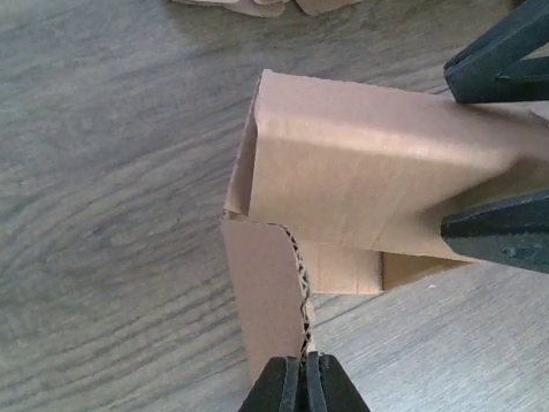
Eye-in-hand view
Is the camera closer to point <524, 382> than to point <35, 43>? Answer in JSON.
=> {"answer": true}
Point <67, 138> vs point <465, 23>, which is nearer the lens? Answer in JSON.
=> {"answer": "point <67, 138>"}
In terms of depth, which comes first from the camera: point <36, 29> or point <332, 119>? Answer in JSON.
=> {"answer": "point <332, 119>"}
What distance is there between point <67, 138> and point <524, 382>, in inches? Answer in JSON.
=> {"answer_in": 14.4}
